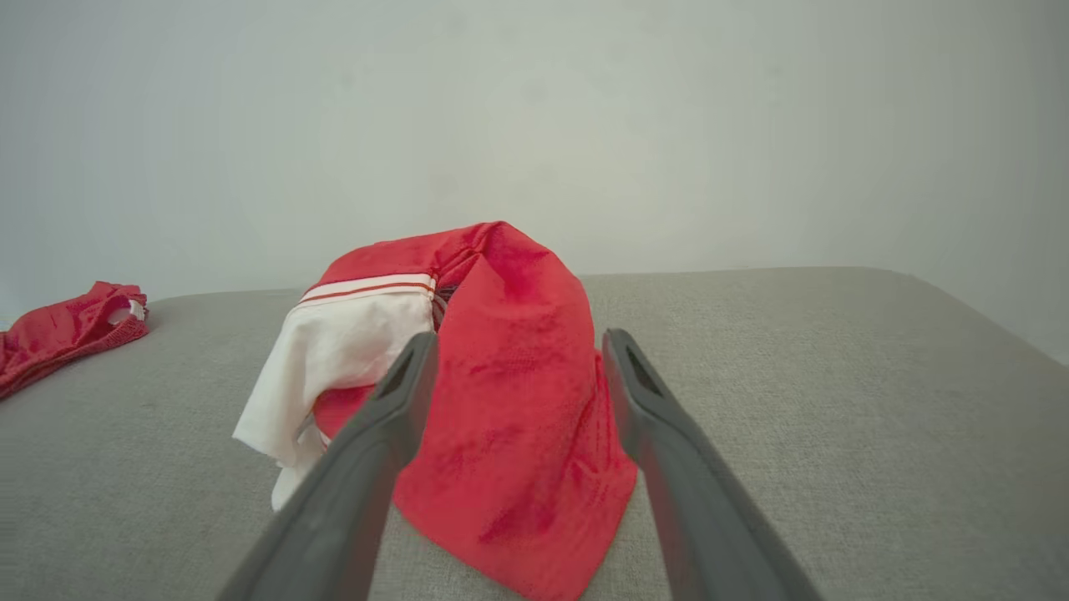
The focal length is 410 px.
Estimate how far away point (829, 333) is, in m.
0.332
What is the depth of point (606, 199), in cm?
60.8
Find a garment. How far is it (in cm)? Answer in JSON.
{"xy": [514, 487], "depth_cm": 20.3}
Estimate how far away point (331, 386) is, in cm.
23.9
